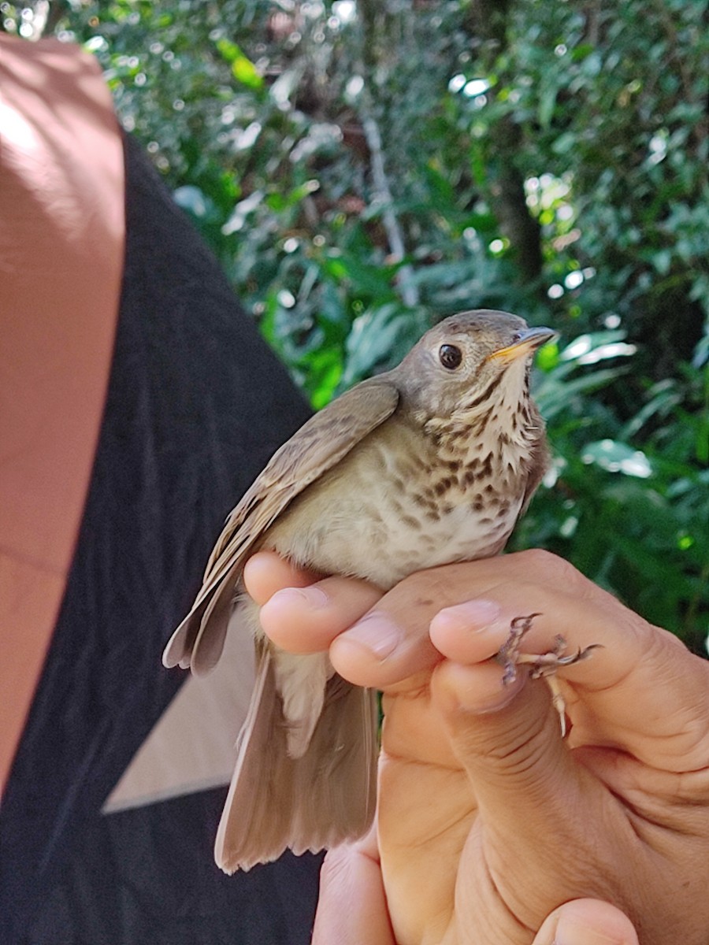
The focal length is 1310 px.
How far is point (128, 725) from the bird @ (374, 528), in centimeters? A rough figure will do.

approx 18 centimeters

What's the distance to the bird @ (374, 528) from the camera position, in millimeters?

I'd estimate 318 millimeters.

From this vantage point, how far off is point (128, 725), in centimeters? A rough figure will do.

It's about 46 centimeters away.

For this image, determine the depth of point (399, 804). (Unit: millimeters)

358 millimeters, roughly.

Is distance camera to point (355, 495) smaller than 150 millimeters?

No

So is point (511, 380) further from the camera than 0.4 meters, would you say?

No

